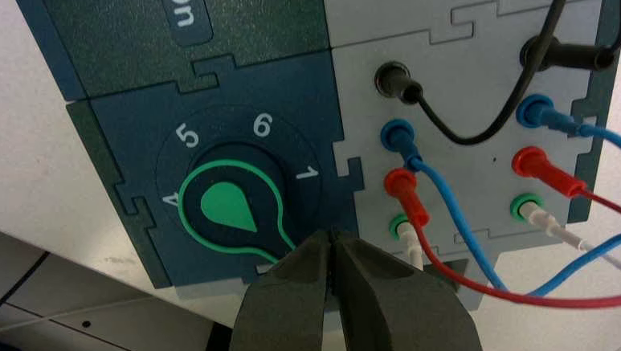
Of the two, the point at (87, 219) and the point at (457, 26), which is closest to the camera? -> The point at (457, 26) is the nearer one.
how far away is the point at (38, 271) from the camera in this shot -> Roughly 402 mm.
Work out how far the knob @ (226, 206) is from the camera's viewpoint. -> Somewhere near 132 mm.
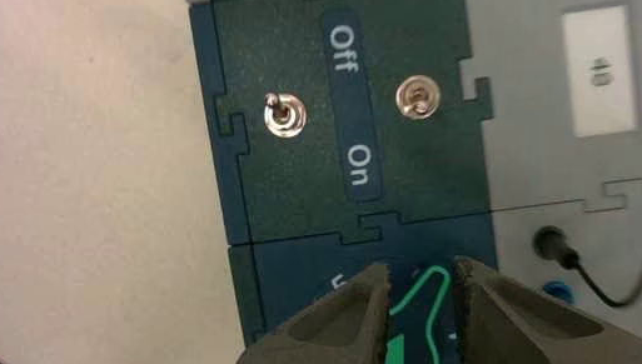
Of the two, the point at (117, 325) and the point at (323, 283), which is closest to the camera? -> The point at (323, 283) is the nearer one.
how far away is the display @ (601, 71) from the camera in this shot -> Roughly 195 mm.
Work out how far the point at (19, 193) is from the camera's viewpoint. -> Somewhere near 337 mm.
